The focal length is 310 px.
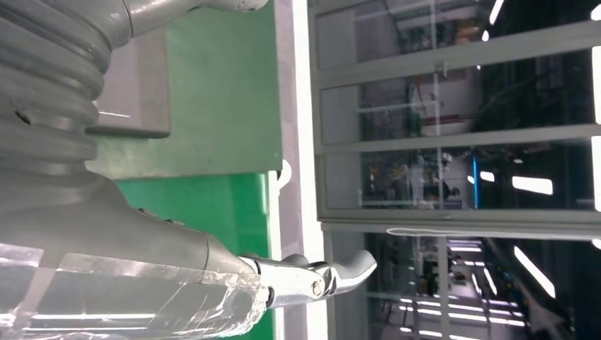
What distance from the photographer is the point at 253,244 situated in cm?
64.0
